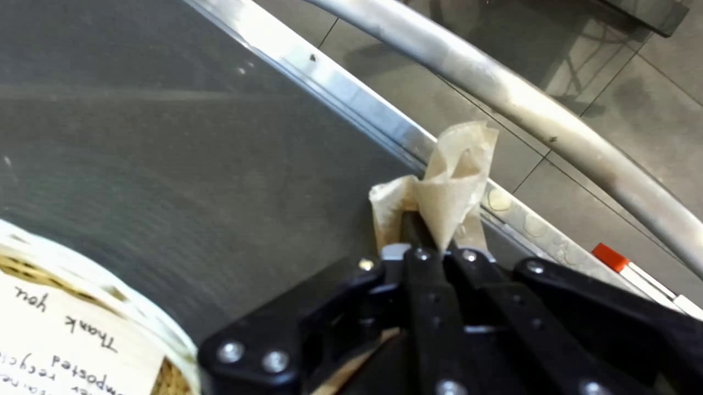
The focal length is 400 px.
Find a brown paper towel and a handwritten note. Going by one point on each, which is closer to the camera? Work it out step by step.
Brown paper towel: at (445, 195), depth ≈ 13.7 cm
Handwritten note: at (74, 351), depth ≈ 19.1 cm
Depths: 13.7 < 19.1
Answer: brown paper towel
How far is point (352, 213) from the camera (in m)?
0.175
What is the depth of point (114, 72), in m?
0.169
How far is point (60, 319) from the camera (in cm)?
18.8
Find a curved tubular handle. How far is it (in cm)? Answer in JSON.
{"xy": [381, 17], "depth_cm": 23.9}
